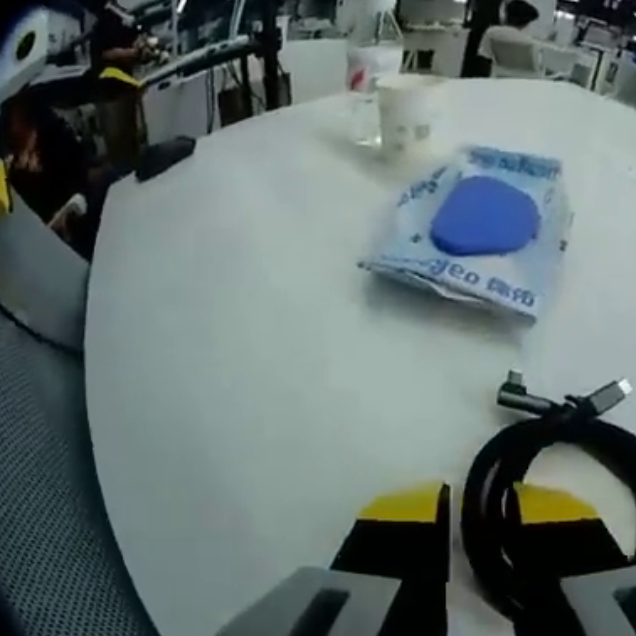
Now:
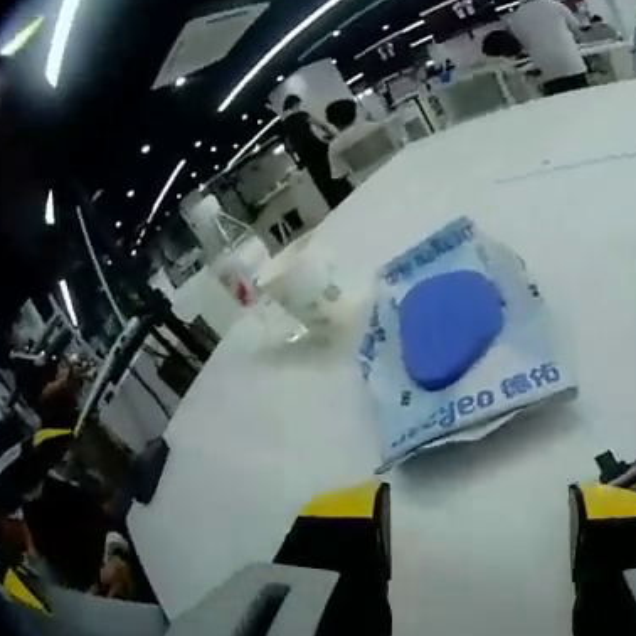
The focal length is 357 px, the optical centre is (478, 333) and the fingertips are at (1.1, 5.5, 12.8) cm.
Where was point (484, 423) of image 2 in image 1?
[458, 292]
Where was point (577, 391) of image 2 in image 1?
[535, 324]
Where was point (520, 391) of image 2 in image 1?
[499, 292]
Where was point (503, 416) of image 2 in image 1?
[475, 298]
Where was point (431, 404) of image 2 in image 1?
[432, 254]
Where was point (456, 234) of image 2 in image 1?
[543, 169]
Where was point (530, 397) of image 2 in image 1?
[502, 301]
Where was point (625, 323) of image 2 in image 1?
[602, 317]
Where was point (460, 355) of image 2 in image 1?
[474, 243]
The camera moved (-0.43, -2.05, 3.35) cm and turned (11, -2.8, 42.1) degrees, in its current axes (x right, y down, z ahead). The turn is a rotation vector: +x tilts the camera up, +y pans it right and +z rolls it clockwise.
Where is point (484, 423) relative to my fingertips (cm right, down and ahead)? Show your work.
Match in image 1: (458, 292)
Lens distortion: small
Corrected for the turn = (458, 292) rotated by (-11, 2.8, -42.1) degrees = (476, 373)
Shift in y = 373 − 423 = -50 px
Pixels from centre = 373 − 333 = 40 px
Depth = (focal length × move down − pixels from centre × move ahead) ÷ shift = (357 × (-2.05) − 40 × 3.35) ÷ (-50) = (-731.85 − 134) ÷ (-50) = -865.85 ÷ (-50) = 17.3 cm
Right of the camera = (x − centre x) × depth ÷ focal length = (484 − 478) × 17.3 ÷ 357 = 0.3 cm
Down from the camera = (y − centre y) × depth ÷ focal length = (423 − 333) × 17.3 ÷ 357 = 4.4 cm
From the fingertips = (right, down, depth) − fingertips = (0.3, 4.4, 17.3) − (1.1, 5.5, 12.8) = (-0.8, -1.1, 4.5) cm
Is that point where the fingertips would close? no
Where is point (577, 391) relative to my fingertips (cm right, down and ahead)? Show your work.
Match in image 1: (535, 324)
Lens distortion: small
Corrected for the turn = (535, 324) rotated by (-11, 2.8, -42.1) degrees = (555, 344)
Shift in y = 344 − 391 = -47 px
Pixels from centre = 344 − 333 = 11 px
Depth = (focal length × move down − pixels from centre × move ahead) ÷ shift = (357 × (-2.05) − 11 × 3.35) ÷ (-47) = (-731.85 − 36.85) ÷ (-47) = -768.7 ÷ (-47) = 16.4 cm
Right of the camera ≈ 4.7 cm
Down from the camera ≈ 2.7 cm
From the fingertips = (right, down, depth) − fingertips = (4.7, 2.7, 16.4) − (1.1, 5.5, 12.8) = (3.6, -2.8, 3.6) cm
Is that point where the fingertips would close? no
